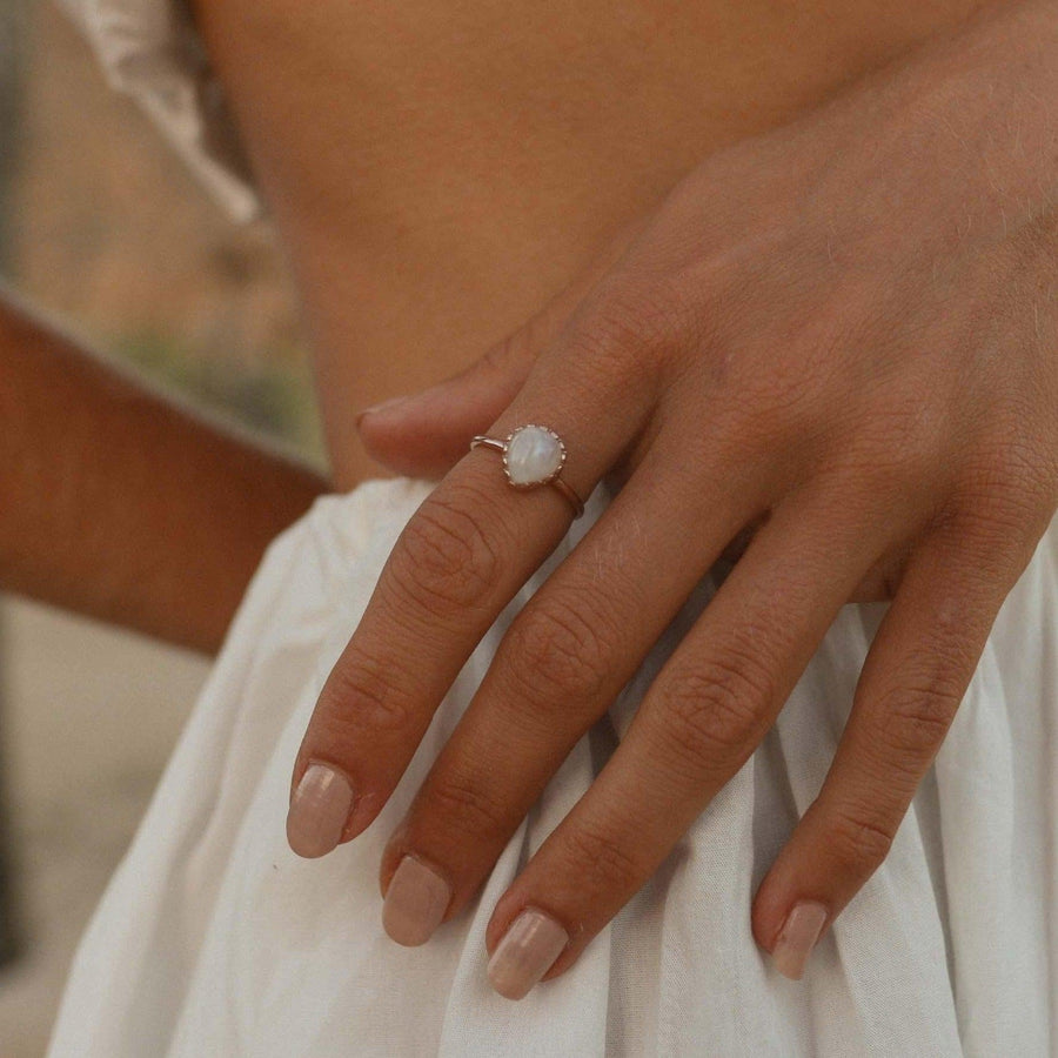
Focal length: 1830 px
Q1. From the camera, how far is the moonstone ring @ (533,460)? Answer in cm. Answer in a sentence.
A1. The distance between the lens and the moonstone ring @ (533,460) is 28.0 cm.

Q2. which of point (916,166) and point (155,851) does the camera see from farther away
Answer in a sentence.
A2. Of the pair point (916,166) and point (155,851), the one farther out is point (155,851).

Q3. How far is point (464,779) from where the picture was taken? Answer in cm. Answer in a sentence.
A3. Measured from the camera, point (464,779) is 28.4 cm away.

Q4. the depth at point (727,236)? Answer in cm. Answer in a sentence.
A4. The distance from the camera to point (727,236) is 29.4 cm.

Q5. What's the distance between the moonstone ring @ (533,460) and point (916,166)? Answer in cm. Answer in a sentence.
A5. The real-world distance between the moonstone ring @ (533,460) and point (916,166) is approximately 8.0 cm.

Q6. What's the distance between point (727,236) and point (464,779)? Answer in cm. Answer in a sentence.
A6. Taking depth into account, point (727,236) and point (464,779) are 9.6 cm apart.

